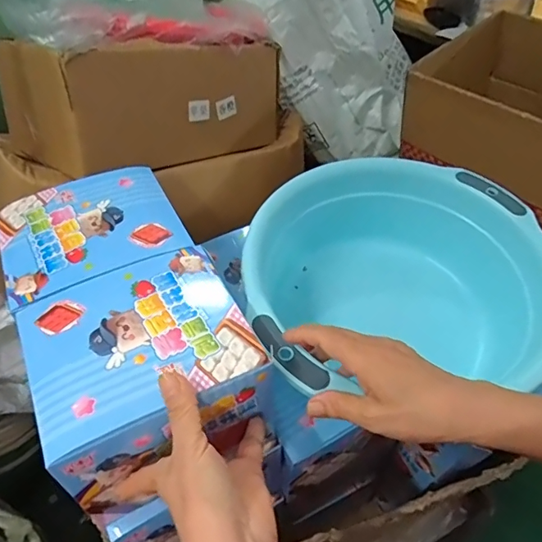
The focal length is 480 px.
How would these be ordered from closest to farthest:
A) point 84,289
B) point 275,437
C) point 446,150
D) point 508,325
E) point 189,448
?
point 189,448 → point 84,289 → point 275,437 → point 508,325 → point 446,150

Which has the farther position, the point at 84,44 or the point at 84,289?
the point at 84,44

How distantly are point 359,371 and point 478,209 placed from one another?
28.2 cm

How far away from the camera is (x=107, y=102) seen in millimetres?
640

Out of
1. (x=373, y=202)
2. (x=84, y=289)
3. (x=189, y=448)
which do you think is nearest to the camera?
(x=189, y=448)

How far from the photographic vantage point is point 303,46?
2.773 ft

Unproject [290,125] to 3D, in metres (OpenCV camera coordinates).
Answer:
(0.037, -0.273, 0.898)

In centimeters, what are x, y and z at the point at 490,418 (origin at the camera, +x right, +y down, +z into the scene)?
(14.6, 9.8, 31.7)

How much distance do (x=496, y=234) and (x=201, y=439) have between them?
1.267 feet

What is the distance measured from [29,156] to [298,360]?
618 millimetres

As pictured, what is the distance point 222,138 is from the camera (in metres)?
0.79

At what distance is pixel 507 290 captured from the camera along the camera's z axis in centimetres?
50.7

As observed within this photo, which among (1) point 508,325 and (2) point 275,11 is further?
(2) point 275,11

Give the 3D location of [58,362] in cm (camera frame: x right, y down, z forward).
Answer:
(-15.7, 6.7, 35.1)

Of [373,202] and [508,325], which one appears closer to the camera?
[508,325]

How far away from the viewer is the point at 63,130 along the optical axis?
644mm

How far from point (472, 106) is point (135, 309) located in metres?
0.59

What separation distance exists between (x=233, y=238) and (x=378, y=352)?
0.31 m

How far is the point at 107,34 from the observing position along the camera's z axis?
66.8 centimetres

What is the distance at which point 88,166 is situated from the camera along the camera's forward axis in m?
0.67

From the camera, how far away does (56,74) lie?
59.3 cm

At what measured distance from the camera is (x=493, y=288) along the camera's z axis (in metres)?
0.53
